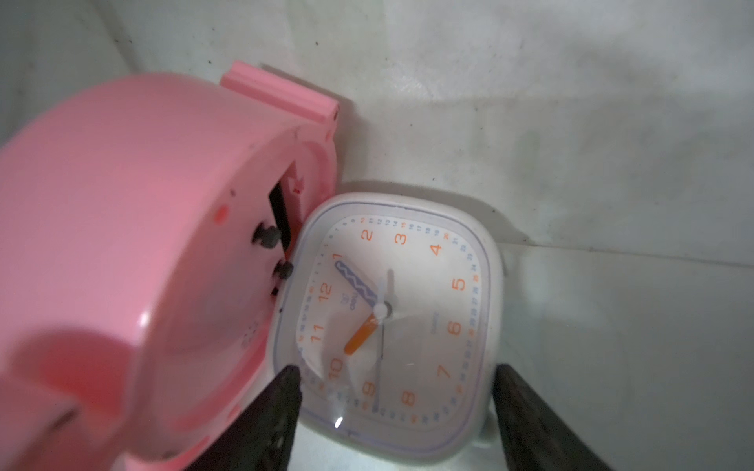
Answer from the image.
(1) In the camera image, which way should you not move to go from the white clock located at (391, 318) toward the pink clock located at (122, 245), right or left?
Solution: right
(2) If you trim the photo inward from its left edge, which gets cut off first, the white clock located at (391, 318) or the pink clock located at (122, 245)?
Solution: the pink clock
